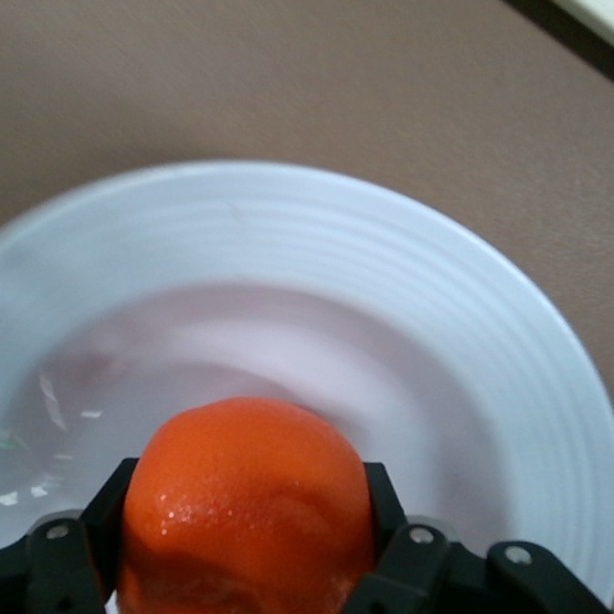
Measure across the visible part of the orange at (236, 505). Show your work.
True size ≈ 5.9 cm
Edge pixels: (124, 505), (369, 505)
Size in the image = 369 - 124 = 245 px
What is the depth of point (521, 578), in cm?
9.7
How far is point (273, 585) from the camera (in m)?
0.103
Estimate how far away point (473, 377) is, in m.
0.156
